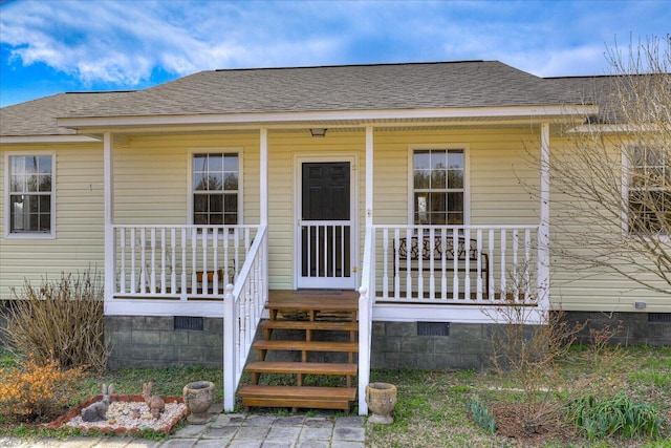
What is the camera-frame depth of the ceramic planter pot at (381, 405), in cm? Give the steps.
Edges: (382, 382), (382, 424)
Actual size across the line of sight: about 38.7 cm
Size in pixels = 424 - 382 = 42 px
Focal length: about 430 px
Depth = focal length * actual size / size in pixels = 430 * 38.7 / 42 = 396.2 cm
